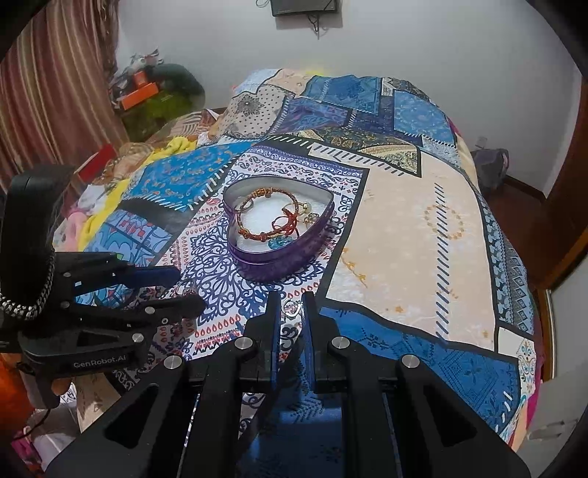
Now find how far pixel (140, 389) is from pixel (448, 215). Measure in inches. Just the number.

11.9

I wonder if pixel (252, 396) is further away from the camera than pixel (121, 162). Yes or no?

no

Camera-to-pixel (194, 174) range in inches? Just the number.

12.4

